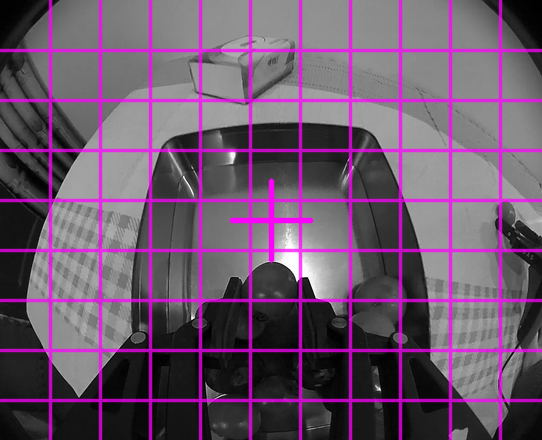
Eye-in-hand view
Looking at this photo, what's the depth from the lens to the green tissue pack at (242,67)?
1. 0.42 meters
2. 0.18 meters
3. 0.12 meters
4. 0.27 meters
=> 2
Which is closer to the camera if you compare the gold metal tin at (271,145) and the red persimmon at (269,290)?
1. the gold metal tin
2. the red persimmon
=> 2
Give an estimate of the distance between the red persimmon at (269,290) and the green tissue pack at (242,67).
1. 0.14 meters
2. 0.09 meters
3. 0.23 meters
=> 3
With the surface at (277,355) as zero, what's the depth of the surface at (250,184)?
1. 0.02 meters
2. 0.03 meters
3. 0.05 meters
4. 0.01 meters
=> 3
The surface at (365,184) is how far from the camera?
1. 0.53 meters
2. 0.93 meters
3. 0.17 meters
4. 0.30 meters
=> 3
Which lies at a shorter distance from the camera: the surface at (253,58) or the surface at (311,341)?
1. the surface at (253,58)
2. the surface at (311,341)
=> 2
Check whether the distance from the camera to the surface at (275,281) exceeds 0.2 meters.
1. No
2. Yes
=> 1
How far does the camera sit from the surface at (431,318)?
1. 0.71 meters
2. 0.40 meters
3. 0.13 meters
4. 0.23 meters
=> 3
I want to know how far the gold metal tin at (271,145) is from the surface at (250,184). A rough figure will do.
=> 0.04 meters
